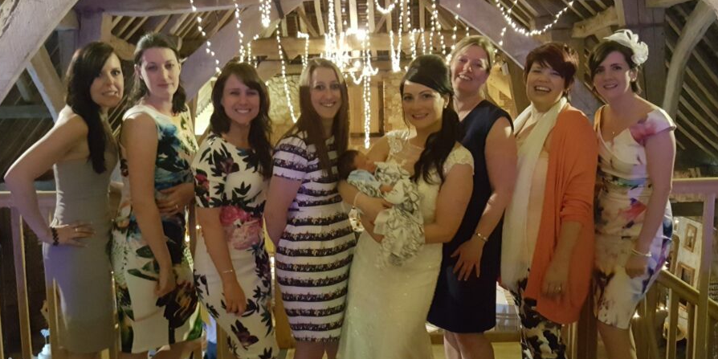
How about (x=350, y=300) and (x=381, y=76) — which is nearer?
(x=350, y=300)

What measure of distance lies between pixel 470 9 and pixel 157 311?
4499mm

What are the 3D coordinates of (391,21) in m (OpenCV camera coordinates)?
(0.53, -2.55, 9.29)

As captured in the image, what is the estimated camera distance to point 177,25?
629cm

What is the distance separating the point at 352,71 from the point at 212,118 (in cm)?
880

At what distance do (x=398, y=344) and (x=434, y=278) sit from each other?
23 centimetres

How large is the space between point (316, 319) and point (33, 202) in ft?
3.05

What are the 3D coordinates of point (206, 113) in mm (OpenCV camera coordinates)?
(-2666, -1147, 10063)

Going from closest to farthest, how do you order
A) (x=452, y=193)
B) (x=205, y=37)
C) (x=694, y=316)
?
1. (x=452, y=193)
2. (x=694, y=316)
3. (x=205, y=37)

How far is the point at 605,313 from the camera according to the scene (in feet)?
6.02

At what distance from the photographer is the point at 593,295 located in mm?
1923

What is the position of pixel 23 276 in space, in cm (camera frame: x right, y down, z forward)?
(-122, 35, 210)

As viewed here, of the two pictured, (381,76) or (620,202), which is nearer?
(620,202)

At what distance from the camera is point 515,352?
11.5 ft

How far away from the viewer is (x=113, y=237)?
5.99 ft

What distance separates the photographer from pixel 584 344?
2189mm

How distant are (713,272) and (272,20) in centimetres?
640

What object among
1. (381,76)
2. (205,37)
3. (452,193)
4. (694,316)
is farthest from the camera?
(381,76)

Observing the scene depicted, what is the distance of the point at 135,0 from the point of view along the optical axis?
15.7 ft

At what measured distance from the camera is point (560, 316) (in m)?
1.81

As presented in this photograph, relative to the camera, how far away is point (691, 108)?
599 cm

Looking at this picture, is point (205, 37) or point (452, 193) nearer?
point (452, 193)

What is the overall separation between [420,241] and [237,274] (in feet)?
1.82
